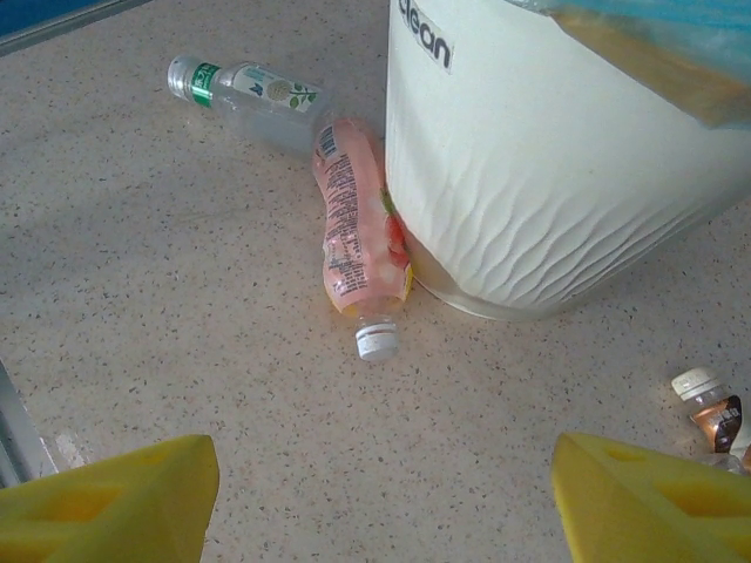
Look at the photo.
<question>Would a small move of the gripper to the camera's left take it farther from the brown bottle @ (716, 409)?</question>
<answer>Yes.</answer>
<question>Suppose a bug flipped the camera feed horizontally. Would the pink bottle @ (366, 260) then show up to the left or right of the brown bottle @ (716, 409)?</question>
<answer>Right.</answer>
